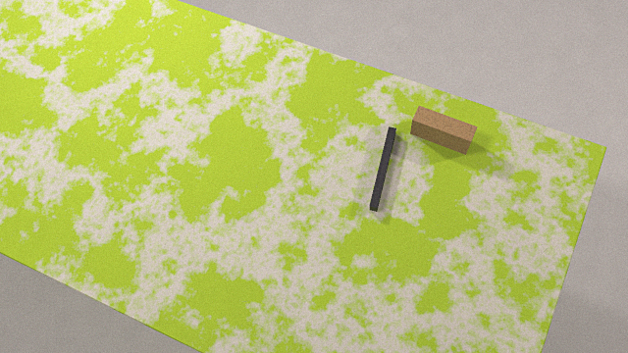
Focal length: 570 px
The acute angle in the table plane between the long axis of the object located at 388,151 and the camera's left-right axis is 75 degrees.
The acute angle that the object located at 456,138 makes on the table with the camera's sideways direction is 25 degrees.
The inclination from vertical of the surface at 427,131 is 0 degrees.
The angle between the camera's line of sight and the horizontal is 70 degrees.
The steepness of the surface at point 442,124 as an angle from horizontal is 1 degree.
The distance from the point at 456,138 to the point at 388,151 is 108 millimeters.
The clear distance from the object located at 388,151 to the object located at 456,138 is 23 millimeters.
